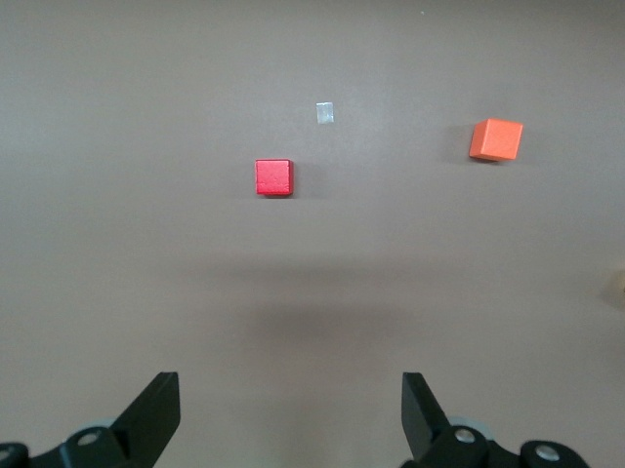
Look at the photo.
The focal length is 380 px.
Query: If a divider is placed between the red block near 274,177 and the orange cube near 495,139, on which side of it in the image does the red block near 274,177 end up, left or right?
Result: Left
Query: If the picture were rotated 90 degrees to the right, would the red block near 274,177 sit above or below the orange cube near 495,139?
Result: Above
